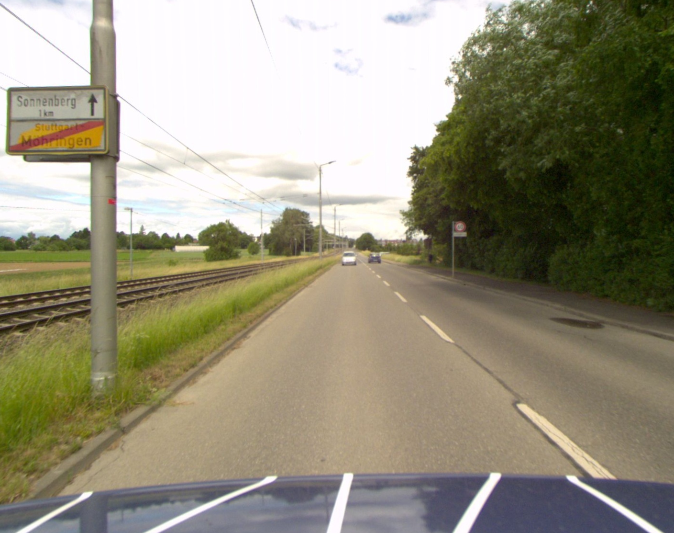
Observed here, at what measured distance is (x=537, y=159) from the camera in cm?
1353

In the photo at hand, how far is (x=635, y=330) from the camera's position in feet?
28.2

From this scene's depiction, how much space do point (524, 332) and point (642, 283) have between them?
453 centimetres

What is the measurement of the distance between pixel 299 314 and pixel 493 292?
330 inches

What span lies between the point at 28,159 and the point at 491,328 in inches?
326

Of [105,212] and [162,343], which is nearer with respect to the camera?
[105,212]

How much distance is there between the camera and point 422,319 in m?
10.5

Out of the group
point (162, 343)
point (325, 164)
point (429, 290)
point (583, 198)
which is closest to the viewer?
point (162, 343)

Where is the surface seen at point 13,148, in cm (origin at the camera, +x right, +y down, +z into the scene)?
(-307, -112, 420)

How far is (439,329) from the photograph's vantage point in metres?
9.16

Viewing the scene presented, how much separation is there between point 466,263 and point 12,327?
3090 cm

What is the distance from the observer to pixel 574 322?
10.1 m

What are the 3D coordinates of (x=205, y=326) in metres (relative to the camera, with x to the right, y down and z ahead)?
(-2.40, 1.09, 8.09)

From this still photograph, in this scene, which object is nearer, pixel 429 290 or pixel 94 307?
pixel 94 307

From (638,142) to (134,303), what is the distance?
47.2 ft

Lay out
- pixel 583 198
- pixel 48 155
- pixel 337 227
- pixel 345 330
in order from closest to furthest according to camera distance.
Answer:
1. pixel 48 155
2. pixel 345 330
3. pixel 583 198
4. pixel 337 227

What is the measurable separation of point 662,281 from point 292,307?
989 centimetres

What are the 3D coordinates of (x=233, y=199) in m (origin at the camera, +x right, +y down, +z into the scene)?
(-8.75, -5.63, 37.16)

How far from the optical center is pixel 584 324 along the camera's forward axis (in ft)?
32.0

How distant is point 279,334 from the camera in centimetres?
918

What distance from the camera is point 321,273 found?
31.0 m

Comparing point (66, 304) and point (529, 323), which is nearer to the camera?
point (529, 323)

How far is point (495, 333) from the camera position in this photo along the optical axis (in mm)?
8699
